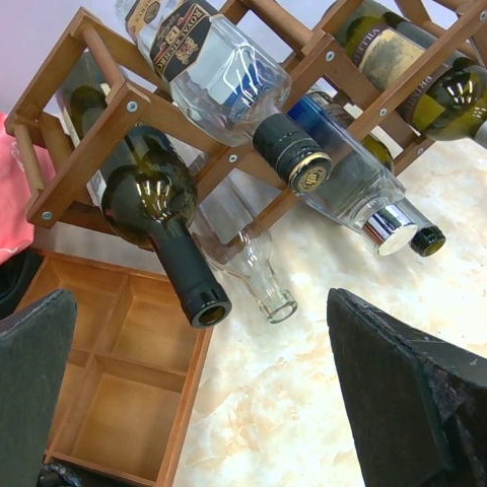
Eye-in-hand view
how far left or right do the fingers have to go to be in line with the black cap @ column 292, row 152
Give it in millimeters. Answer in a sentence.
The lateral shift required before the jaws line up with the black cap @ column 292, row 152 is 53 mm right.

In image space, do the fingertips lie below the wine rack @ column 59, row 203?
Yes.

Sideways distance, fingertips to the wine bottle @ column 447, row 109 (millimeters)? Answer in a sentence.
Centering the tool tip on the wine bottle @ column 447, row 109 calls for a sideways translation of 224 mm right.

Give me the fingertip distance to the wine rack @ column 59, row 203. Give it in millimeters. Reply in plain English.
Distance from the fingertips to the wine rack @ column 59, row 203: 205 mm.

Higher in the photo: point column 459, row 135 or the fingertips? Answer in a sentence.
Point column 459, row 135 is higher in the photo.

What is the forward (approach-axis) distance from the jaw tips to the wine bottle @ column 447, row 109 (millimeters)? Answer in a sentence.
The gripper's remaining advance to be level with the wine bottle @ column 447, row 109 is 266 mm.

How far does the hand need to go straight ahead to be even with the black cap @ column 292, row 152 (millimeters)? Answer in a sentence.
The axial distance from the jaws to the black cap @ column 292, row 152 is 121 mm.

